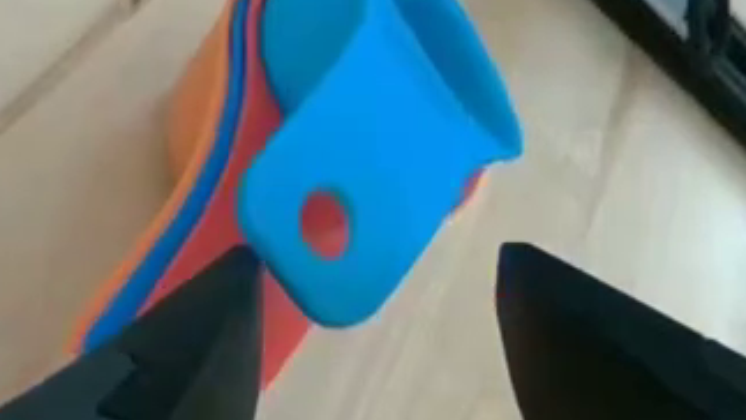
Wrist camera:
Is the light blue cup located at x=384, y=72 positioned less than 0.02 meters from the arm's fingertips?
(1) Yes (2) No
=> (2) No
